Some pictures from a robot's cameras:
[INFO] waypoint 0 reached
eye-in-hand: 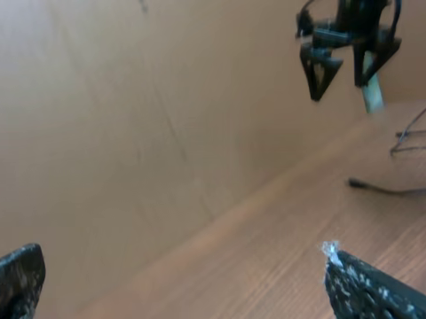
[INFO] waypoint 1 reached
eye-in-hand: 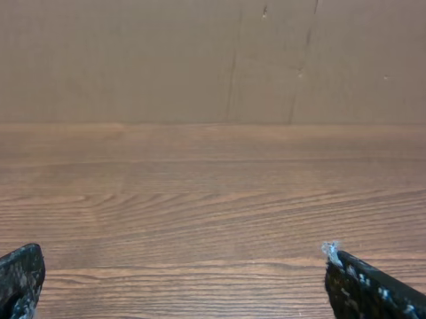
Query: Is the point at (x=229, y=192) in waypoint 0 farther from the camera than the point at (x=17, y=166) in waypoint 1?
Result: Yes.
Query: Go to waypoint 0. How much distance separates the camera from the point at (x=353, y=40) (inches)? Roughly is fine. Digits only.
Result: 16
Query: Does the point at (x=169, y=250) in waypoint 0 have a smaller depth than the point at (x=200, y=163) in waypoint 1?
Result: No.
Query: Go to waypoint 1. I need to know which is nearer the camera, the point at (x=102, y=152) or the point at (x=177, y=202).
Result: point at (x=177, y=202)
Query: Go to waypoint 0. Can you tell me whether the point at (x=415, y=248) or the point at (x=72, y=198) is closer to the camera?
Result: point at (x=415, y=248)
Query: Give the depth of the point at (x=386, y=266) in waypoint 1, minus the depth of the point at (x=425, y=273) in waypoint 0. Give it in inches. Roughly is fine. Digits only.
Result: -2
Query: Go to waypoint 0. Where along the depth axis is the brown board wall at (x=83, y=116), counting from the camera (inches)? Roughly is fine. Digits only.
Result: 22
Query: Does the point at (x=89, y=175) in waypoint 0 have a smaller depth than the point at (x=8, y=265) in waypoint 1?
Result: No.
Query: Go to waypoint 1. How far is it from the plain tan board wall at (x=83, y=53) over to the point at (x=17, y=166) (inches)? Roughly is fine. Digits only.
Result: 9
